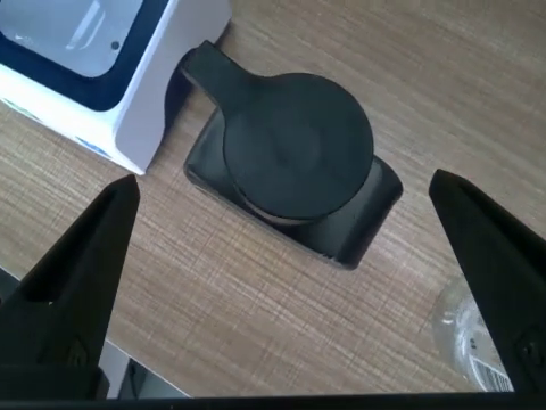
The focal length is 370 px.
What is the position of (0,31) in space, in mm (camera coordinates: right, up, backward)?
(-121, 77, -159)

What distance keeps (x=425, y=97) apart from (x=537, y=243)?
0.146 metres

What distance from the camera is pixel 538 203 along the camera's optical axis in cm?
20.8

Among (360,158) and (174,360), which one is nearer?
(360,158)

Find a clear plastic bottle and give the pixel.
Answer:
(466, 329)

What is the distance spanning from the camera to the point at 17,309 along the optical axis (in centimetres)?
7.2

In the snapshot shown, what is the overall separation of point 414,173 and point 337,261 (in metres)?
0.121

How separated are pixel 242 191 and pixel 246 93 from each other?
21 millimetres

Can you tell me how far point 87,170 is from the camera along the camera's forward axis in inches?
8.36

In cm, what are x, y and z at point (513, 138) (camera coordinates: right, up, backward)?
(13.2, 3.7, -21.1)

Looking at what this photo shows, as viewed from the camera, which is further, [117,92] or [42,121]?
[42,121]

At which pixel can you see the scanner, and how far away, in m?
(84, 57), 0.157 m

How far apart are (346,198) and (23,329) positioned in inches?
2.65

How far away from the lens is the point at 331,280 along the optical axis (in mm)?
207

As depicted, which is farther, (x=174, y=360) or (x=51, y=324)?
(x=174, y=360)

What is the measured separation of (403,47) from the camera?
217 millimetres

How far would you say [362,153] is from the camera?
79 mm

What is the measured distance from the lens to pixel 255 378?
203 mm

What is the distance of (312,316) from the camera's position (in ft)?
0.674
